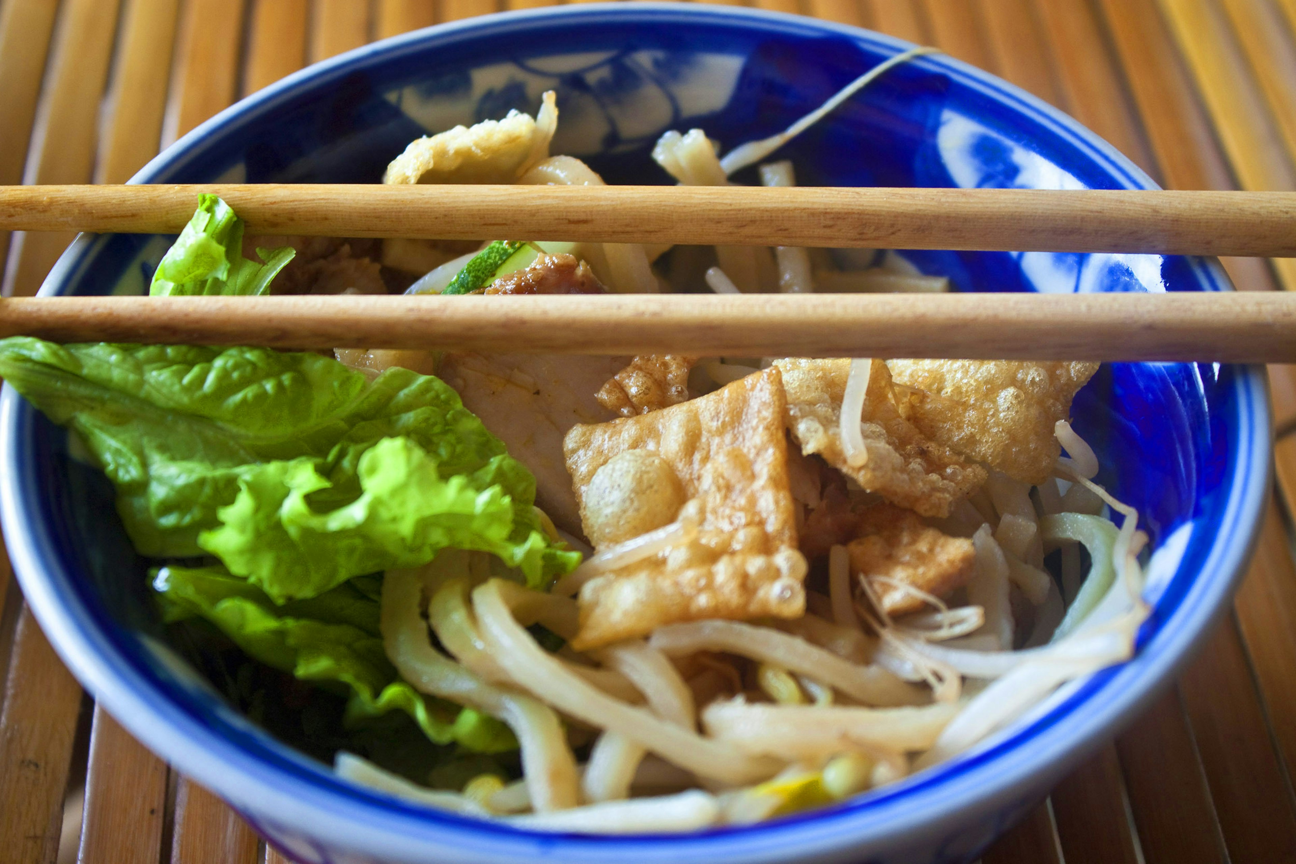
| breadth of the golden fried dough piece located at column 714, row 486 (centimetres) | 3.5 |
